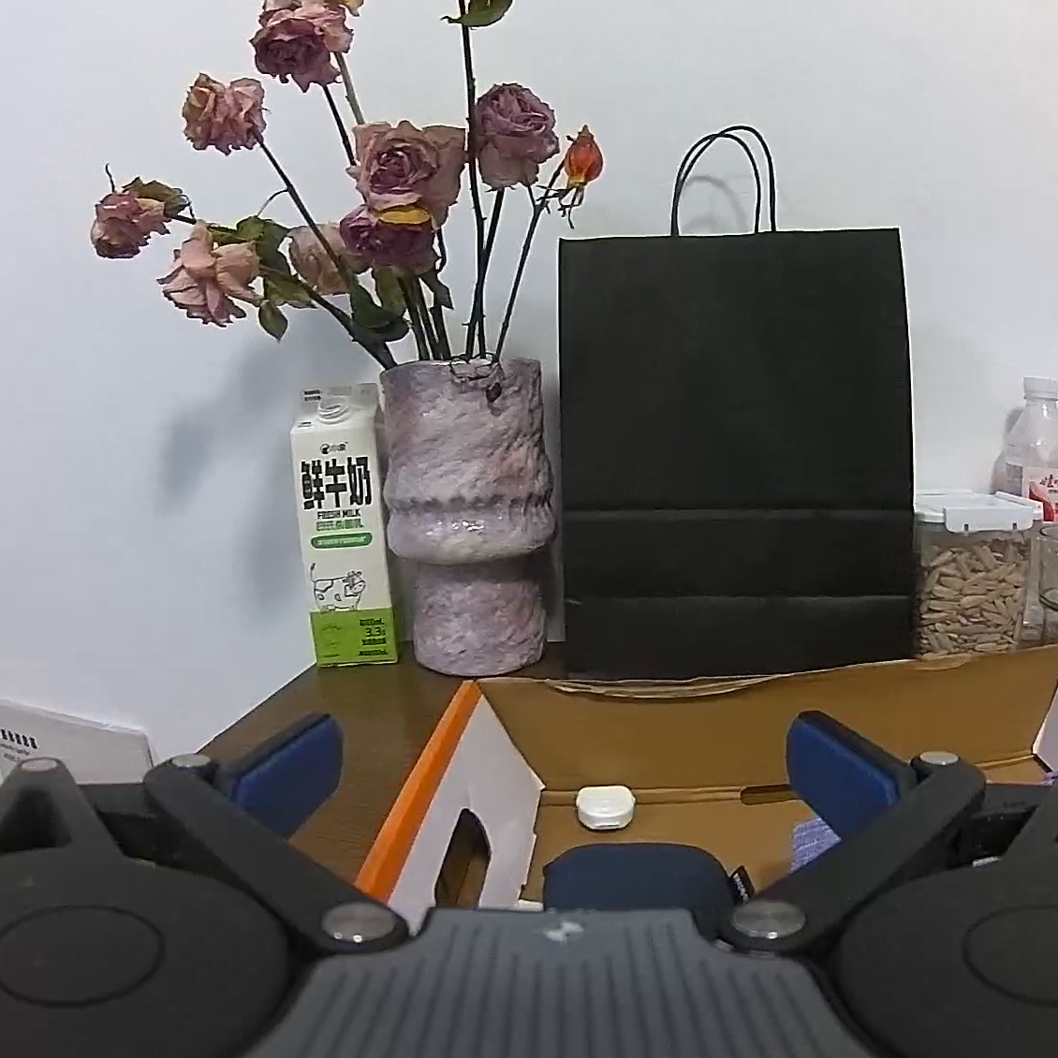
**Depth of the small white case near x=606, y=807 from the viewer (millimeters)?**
320 millimeters.

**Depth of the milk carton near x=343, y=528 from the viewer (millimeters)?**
551 millimeters.

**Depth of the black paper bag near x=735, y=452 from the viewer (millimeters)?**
478 millimeters.

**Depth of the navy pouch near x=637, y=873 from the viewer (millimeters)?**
233 millimeters.

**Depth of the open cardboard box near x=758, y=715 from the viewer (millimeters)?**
332 millimeters.

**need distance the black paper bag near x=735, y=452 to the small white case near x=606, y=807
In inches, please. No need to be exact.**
11 inches.

